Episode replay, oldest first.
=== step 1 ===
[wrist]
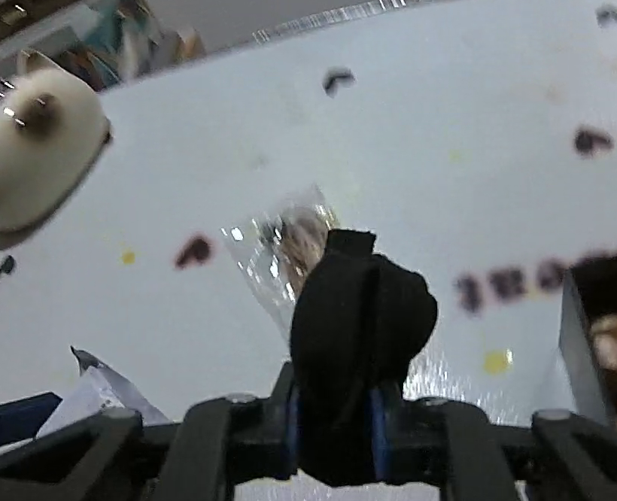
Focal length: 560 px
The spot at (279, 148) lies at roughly 445 millimetres from the camera.
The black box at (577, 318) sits 213 millimetres from the camera.
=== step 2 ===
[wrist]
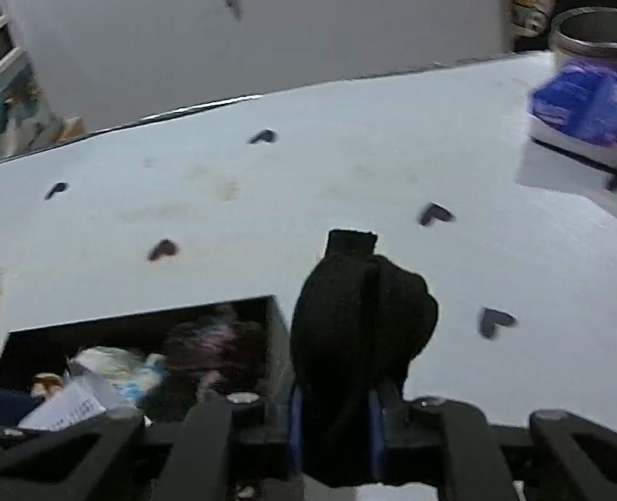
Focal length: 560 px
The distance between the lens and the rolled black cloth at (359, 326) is 104 millimetres.
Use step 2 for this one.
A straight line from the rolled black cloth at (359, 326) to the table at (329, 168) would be 419 millimetres long.
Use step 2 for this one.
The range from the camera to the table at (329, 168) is 513 millimetres.
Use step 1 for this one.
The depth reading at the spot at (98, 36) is 922 millimetres.
